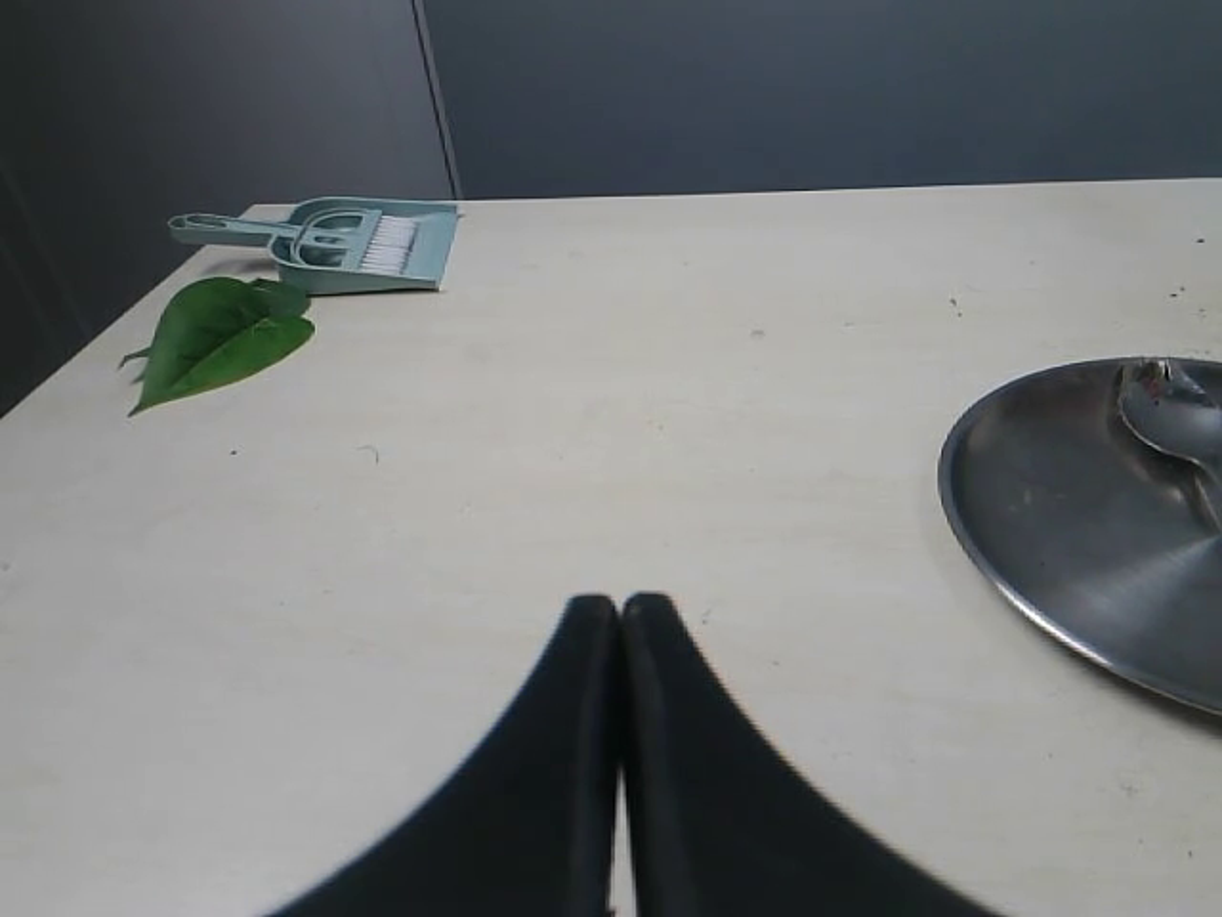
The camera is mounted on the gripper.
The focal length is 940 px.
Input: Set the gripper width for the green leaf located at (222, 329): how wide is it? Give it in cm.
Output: 9.5
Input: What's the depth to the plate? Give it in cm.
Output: 36.6
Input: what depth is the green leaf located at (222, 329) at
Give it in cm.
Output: 54.7
